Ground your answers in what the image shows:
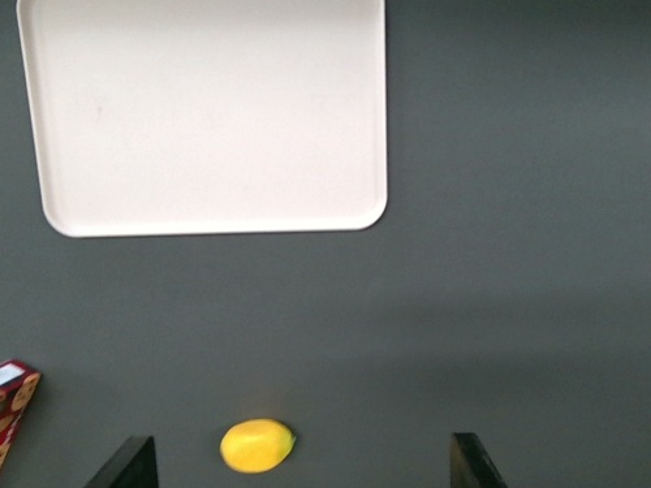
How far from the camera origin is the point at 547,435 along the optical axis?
59.1 centimetres

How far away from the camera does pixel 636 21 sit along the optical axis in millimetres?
532

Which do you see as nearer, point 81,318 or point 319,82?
point 319,82

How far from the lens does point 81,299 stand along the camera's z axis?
1.942 ft

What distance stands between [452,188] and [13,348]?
548 millimetres

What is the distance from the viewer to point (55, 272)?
589 mm

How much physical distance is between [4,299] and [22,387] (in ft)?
0.34

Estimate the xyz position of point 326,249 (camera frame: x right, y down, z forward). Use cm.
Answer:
(0.1, 0.7, 57.3)

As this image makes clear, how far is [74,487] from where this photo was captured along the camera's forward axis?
625 millimetres

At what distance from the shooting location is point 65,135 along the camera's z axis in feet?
1.86

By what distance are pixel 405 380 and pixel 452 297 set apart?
114 millimetres

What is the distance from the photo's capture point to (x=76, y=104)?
1.847 ft

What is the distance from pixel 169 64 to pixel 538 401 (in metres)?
0.57

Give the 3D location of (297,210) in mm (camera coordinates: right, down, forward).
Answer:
(-31, -37, 568)

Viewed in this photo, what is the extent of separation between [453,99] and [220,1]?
0.27 m

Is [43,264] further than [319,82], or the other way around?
[43,264]

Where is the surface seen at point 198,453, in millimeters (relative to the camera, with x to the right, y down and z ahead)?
(-157, 259, 612)

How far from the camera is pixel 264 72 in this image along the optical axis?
552mm

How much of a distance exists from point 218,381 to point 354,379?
164mm

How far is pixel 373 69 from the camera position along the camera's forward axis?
1.794ft
